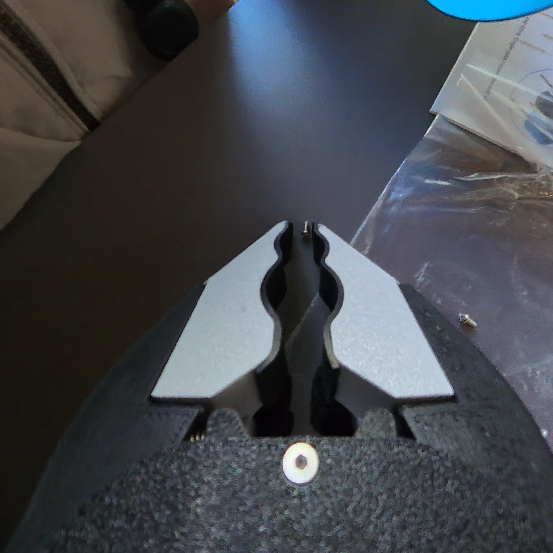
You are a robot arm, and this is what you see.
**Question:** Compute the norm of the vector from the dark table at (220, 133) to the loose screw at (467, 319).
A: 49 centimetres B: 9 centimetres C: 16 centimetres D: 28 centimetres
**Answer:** C

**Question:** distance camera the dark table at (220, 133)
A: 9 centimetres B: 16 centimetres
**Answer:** B

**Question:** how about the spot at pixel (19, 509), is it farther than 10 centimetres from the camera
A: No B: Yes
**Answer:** B

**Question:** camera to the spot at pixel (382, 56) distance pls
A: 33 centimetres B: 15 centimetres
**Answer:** B

